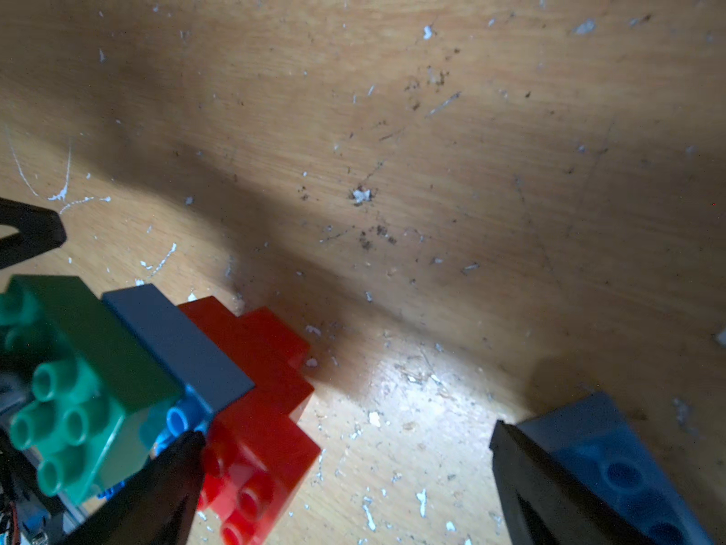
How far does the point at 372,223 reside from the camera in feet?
0.405

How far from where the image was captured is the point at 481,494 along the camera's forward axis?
0.399 feet

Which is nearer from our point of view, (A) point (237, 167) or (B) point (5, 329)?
(B) point (5, 329)

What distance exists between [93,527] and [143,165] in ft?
0.558

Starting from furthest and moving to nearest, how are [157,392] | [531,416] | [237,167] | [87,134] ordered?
[87,134]
[237,167]
[531,416]
[157,392]

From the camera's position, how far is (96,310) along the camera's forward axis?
9.4cm

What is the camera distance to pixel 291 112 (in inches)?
5.11

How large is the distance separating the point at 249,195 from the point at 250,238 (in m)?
0.019

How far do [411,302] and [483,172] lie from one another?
0.164 ft

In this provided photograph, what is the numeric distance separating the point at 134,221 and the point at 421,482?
0.205 metres

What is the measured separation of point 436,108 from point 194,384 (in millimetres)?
118

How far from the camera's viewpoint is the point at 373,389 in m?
0.133

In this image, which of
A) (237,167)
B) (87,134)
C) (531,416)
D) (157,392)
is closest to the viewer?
(157,392)

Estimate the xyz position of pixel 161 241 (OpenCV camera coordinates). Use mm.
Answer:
(-119, -17, 171)

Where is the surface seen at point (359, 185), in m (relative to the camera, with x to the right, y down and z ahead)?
(-0.002, -0.033, 0.123)

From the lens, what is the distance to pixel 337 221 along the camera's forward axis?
0.129 m

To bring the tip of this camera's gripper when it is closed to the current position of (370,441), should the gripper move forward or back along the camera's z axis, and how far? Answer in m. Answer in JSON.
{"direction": "forward", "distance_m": 0.041}

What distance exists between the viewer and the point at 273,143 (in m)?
0.135

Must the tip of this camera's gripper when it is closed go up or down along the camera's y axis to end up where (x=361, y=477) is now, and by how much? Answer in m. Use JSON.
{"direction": "down", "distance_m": 0.038}

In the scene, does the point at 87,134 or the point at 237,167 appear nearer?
the point at 237,167

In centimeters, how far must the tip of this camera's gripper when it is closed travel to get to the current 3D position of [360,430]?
4.6

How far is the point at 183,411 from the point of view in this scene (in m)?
0.087

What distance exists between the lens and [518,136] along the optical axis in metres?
0.103

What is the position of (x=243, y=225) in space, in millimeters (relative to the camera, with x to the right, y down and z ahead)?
(-60, -22, 147)

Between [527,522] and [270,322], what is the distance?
0.367ft

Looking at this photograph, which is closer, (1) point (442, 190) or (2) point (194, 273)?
(1) point (442, 190)

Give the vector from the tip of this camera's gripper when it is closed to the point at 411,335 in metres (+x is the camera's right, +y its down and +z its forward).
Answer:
(0.026, -0.027, 0.028)
